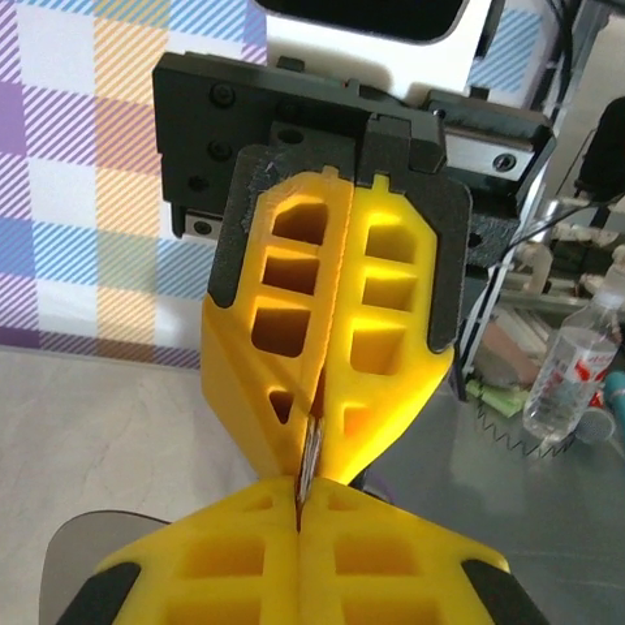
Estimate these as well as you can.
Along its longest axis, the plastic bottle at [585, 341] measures 225 millimeters.
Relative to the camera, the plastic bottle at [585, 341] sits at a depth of 652 millimeters.
